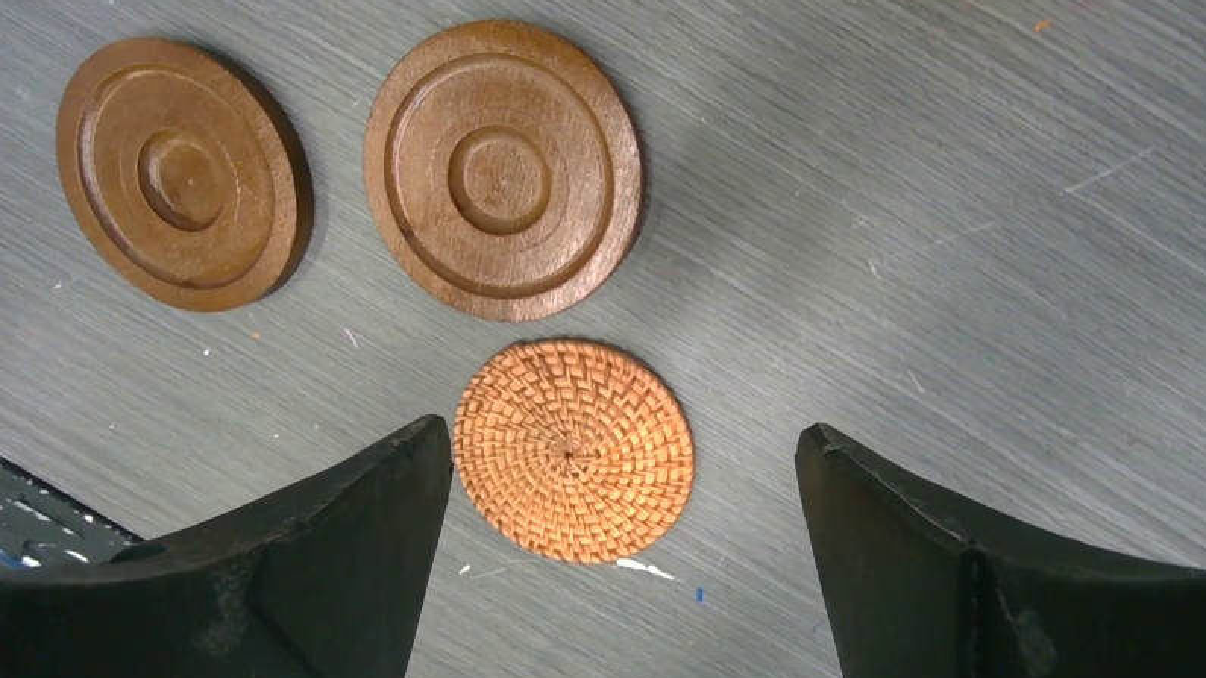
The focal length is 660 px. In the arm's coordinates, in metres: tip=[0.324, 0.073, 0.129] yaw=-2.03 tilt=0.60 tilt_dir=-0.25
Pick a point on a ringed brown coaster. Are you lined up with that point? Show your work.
Ringed brown coaster: pixel (574, 439)
Spot straight below the gripper: (668, 316)
Gap right in the picture: about -0.039 m
Gap up in the picture: about -0.054 m
Picture right, in the arm's axes = (cos(yaw), sin(yaw)) = (cos(-2.03), sin(-2.03)) = (-0.443, -0.896)
Picture up, in the arm's axes = (-sin(yaw), cos(yaw)) = (0.896, -0.443)
Move = gap right * picture right + gap up * picture up = -0.039 * (-0.443, -0.896) + (-0.054) * (0.896, -0.443) = (-0.031, 0.059) m
Goal = tip + move = (0.324, 0.073) + (-0.031, 0.059) = (0.293, 0.132) m
Distance to move = sqrt((-0.031)^2 + 0.059^2) = 0.067 m
Lined up (within 0.02 m)? 0.067 >= 0.02, so no
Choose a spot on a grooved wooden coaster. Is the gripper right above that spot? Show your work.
Grooved wooden coaster: pixel (181, 153)
Spot straight below the gripper: (668, 316)
Gap right in the picture: about -0.201 m
Gap up in the picture: about 0.064 m
Picture right, in the arm's axes = (cos(yaw), sin(yaw)) = (cos(-2.03), sin(-2.03)) = (-0.443, -0.896)
Picture up, in the arm's axes = (-sin(yaw), cos(yaw)) = (0.896, -0.443)
Move = gap right * picture right + gap up * picture up = -0.201 * (-0.443, -0.896) + 0.064 * (0.896, -0.443) = (0.146, 0.152) m
Goal = tip + move = (0.324, 0.073) + (0.146, 0.152) = (0.470, 0.225) m
Distance to move = sqrt(0.146^2 + 0.152^2) = 0.211 m
Lined up (within 0.02 m)? 0.211 >= 0.02, so no
